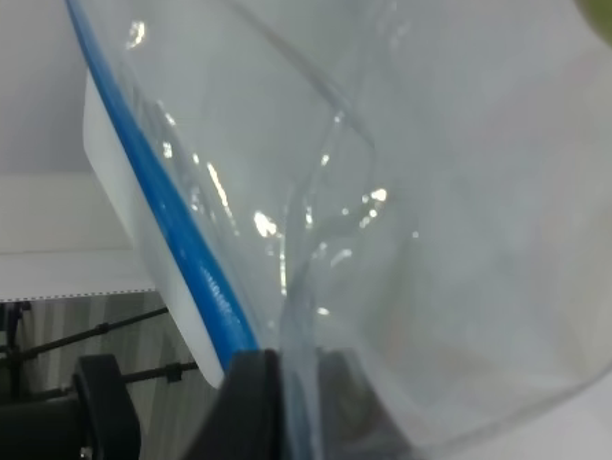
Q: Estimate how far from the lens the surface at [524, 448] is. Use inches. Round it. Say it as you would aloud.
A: Eleven inches
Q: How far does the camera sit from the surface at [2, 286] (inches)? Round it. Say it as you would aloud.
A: Fifty-one inches
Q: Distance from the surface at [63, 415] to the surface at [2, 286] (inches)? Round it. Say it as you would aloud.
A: Thirty-three inches
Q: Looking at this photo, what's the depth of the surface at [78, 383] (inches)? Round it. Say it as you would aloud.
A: Twenty-one inches
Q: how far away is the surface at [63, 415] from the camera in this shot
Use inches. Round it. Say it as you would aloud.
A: Twenty-one inches
